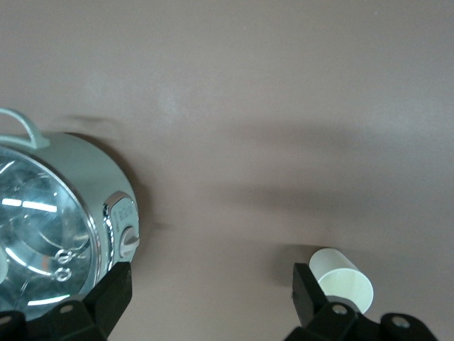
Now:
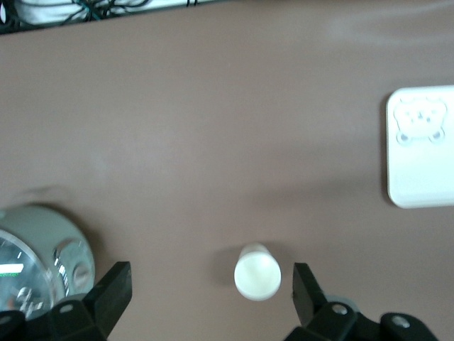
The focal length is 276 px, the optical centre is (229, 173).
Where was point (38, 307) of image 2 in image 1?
[72, 269]
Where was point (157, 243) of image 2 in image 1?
[217, 219]
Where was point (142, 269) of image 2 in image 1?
[190, 244]
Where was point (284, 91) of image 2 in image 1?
[435, 68]
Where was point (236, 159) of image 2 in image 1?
[343, 142]
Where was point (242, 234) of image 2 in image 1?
[321, 234]
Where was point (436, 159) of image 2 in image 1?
out of view
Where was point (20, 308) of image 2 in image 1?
[50, 262]
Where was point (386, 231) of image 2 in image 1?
out of view
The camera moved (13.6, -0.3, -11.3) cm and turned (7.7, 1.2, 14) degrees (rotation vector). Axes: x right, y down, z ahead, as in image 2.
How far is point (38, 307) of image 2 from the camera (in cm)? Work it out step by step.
In image 1: (72, 269)
Lens distortion: small
Without the rotation = (72, 269) rotated by (-7.7, -1.2, -14) degrees = (88, 354)
Shift in x = 88 − 38 = 50 px
Pixels from centre = 88 − 229 = -141 px
Depth = (focal length × move right − pixels from centre × move ahead) / shift = (276 × 13.6 − (-141) × (-11.3)) / 50 = (3753.6 − 1593.3) / 50 = 2160.3 / 50 = 43.2 cm
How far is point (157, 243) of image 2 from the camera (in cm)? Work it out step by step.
In image 1: (217, 219)
Lens distortion: small
Without the rotation = (217, 219) rotated by (-7.7, -1.2, -14) degrees = (227, 260)
Shift in x = 227 − 157 = 70 px
Pixels from centre = 227 − 229 = -2 px
Depth = (focal length × move right − pixels from centre × move ahead) / shift = (276 × 13.6 − (-2) × (-11.3)) / 70 = (3753.6 − 22.6) / 70 = 3731 / 70 = 53.3 cm
